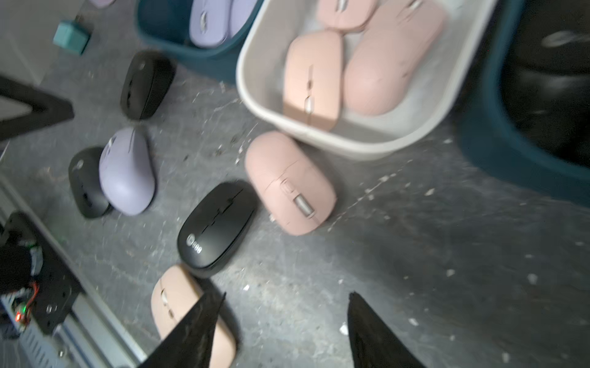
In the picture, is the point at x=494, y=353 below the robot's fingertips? yes
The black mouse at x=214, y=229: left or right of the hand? left
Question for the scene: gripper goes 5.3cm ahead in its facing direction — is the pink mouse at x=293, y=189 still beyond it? yes
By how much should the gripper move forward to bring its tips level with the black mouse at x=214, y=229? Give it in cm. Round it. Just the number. 10
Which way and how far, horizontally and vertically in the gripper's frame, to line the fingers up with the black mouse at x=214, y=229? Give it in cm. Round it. 7 left; 4 down
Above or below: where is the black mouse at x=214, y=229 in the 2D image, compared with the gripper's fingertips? above
